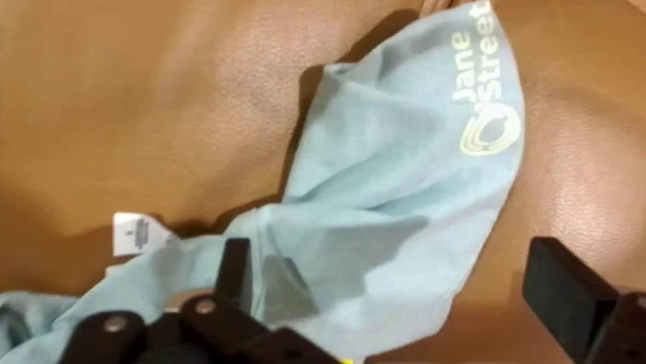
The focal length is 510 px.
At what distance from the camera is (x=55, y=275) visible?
0.602 feet

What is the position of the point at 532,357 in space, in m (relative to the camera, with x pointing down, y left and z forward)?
(0.088, -0.105, 0.256)

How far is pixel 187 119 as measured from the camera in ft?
0.629

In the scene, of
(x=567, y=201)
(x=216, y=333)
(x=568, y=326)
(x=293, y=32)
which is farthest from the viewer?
(x=567, y=201)

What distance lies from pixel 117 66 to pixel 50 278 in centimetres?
8.2

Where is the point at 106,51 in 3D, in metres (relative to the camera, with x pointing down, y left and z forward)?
(-0.047, 0.078, 0.180)

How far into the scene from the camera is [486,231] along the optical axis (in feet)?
0.729

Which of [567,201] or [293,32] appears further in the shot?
[567,201]

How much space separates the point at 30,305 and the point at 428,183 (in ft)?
0.502

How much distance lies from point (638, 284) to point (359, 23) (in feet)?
0.628

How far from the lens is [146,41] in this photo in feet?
0.606

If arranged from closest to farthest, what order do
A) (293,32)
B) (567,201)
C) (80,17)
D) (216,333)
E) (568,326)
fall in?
(216,333), (568,326), (80,17), (293,32), (567,201)

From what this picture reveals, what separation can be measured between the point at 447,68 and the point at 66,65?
0.138 meters

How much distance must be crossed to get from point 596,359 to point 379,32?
158 millimetres

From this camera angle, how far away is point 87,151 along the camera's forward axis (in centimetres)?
18.2

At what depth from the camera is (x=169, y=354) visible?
4.24 inches

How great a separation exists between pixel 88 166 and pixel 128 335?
0.331 feet

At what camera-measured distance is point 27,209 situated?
17.8cm

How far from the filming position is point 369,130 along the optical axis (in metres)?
0.194

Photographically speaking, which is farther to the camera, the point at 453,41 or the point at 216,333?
the point at 453,41

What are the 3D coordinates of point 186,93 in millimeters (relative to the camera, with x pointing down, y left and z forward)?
(-33, 51, 191)

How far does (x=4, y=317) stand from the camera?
0.552 ft

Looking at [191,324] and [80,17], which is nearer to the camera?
[191,324]
